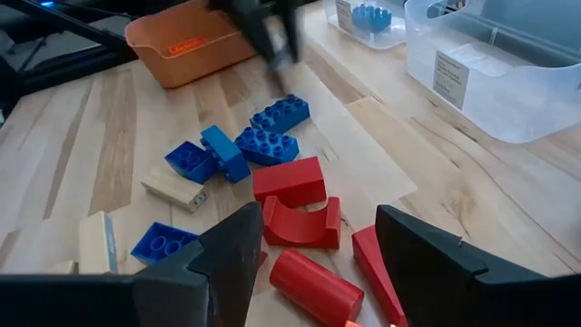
Tell me if the blue brick located at column 281, row 116 would slide into a 81 mm opening without touching the sides. Format: JSON
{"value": true}

dist the red arch-shaped block located at column 295, row 228 to the blue brick located at column 281, row 116 (millimetres)? Format: JSON
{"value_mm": 144}

